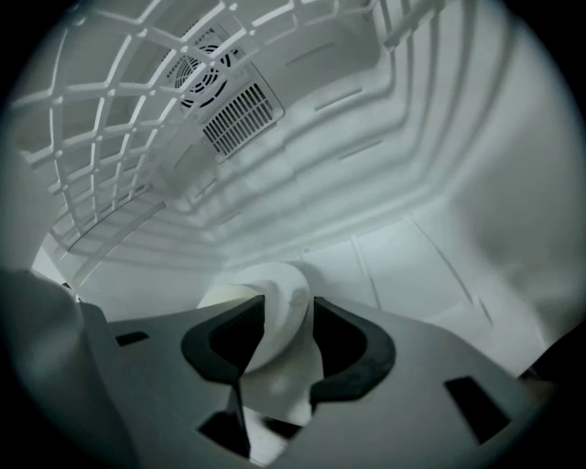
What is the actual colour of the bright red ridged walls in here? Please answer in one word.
White
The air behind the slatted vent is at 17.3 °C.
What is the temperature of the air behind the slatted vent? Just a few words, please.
17.3 °C
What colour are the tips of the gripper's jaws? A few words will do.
Black
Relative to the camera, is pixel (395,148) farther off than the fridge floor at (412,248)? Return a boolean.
true
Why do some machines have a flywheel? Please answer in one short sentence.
A flywheel stores rotational energy and helps keep a machine's speed steady.
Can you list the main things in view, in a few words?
Grid rack, vents, ridged walls, gripper jaws, pale curved object
